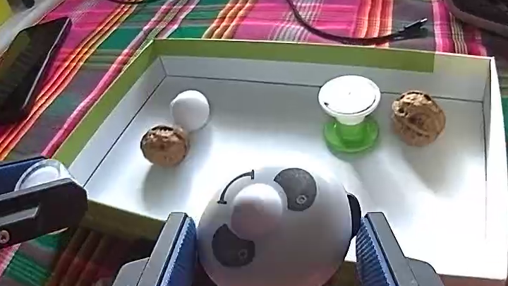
Q1. Give me the width of the walnut near [418, 116], please.
A1. The physical width of the walnut near [418, 116] comes out to 0.028 m.

Q2. For this photo, is the white round toy near [190, 104] or the walnut near [418, 116] closer to the camera?
A2. Of the white round toy near [190, 104] and the walnut near [418, 116], the camera is closer to the walnut.

